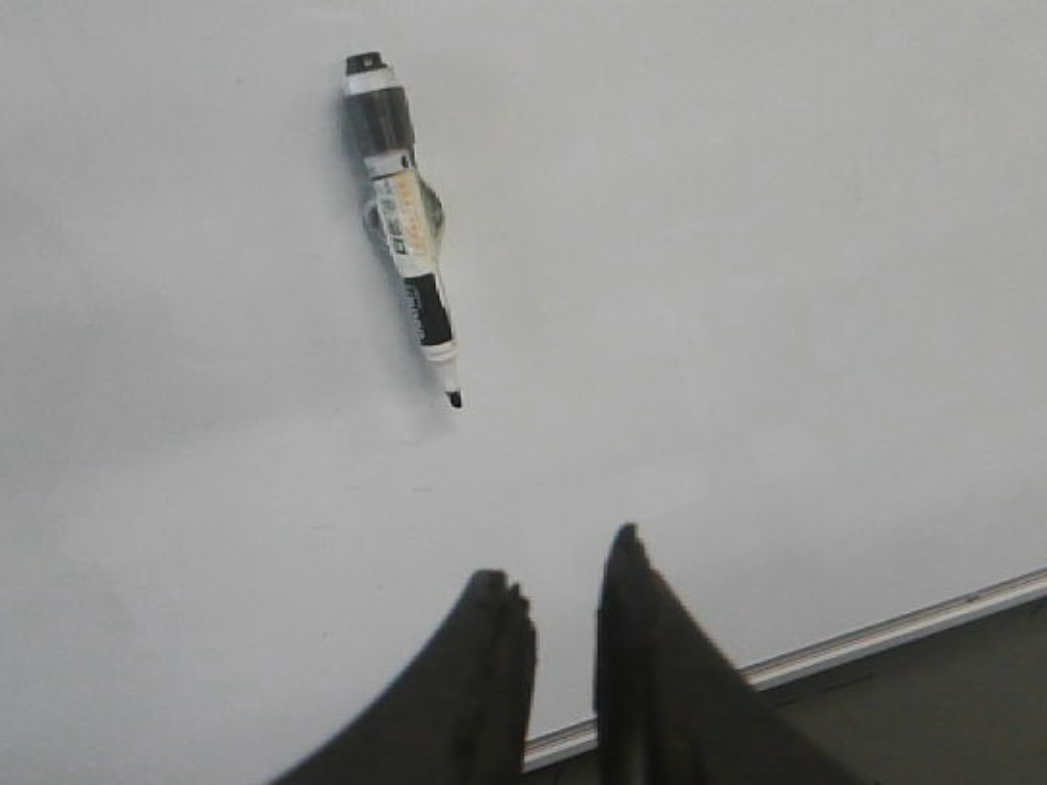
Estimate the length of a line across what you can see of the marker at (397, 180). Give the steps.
Physical span ≈ 12.7 cm
Endpoints: (360, 55), (458, 382)
Apparent span = √((458 − 360)² + (382 − 55)²) = 341 px
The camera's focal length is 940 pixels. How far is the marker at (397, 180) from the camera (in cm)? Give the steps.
Depth = focal length × physical span ÷ apparent span = 940 × 12.7 ÷ 341 = 35.0 cm
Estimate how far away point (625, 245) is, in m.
0.400
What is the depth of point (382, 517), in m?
0.425
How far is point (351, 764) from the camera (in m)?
0.074
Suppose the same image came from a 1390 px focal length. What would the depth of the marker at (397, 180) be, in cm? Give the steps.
Depth = focal length × physical span ÷ apparent span = 1390 × 12.7 ÷ 341 = 51.8 cm
